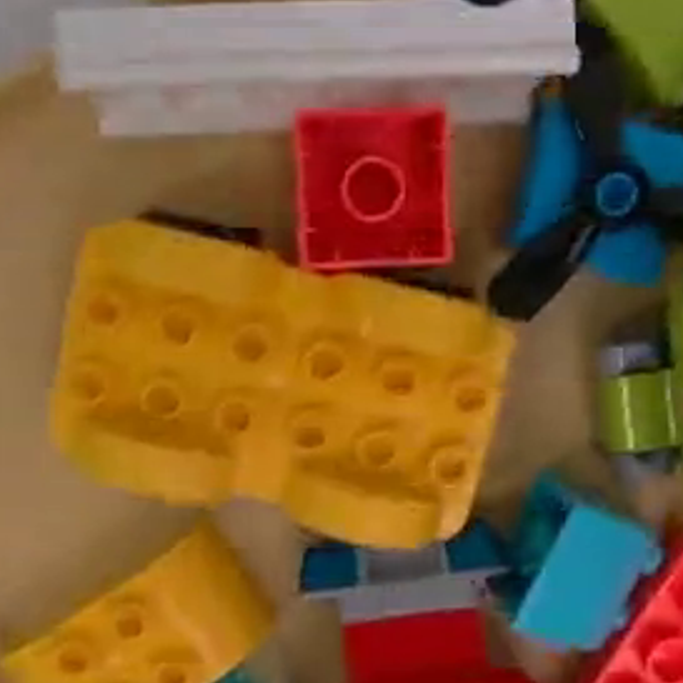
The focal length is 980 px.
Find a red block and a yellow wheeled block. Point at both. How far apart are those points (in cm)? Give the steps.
Red block: pixel (371, 166), depth ≈ 20.6 cm
Yellow wheeled block: pixel (221, 369), depth ≈ 21.3 cm
Difference across the image ≈ 5.3 cm
Depth difference = 21.3 − 20.6 = 0.7 cm
Straight-line distance = √(difference across the image² + depth difference²) = √(5.3² + 0.7²) = 5.3 cm
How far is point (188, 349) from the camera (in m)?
0.210
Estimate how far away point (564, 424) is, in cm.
24.2
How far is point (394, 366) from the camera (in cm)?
21.2
